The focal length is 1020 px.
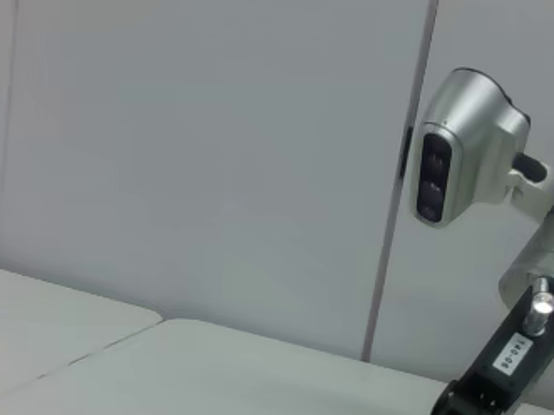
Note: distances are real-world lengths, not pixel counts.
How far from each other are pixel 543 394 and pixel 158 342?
1.015ft

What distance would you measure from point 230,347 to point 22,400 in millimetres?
227

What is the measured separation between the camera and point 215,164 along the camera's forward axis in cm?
88.8

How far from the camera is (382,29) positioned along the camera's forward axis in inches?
32.63

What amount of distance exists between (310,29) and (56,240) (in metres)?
0.310

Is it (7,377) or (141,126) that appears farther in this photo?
(141,126)

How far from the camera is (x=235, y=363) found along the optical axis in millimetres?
798

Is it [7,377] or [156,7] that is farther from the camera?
[156,7]

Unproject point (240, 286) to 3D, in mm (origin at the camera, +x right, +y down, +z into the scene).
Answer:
(-32, 70, 895)

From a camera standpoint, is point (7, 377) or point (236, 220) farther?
point (236, 220)

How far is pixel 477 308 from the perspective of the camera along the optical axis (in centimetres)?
83.2

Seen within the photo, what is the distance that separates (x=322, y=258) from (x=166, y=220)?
5.80 inches

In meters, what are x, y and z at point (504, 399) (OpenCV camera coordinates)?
(0.105, 0.089, 0.475)

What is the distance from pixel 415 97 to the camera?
828 millimetres

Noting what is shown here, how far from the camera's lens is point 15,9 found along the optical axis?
929mm

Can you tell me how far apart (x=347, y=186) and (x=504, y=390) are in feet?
1.302

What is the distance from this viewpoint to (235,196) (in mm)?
886

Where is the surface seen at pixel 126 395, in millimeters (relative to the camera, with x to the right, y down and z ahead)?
(-103, 130, 690)

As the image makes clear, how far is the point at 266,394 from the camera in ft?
2.423

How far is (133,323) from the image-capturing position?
863 mm

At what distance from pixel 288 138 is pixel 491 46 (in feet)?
0.577
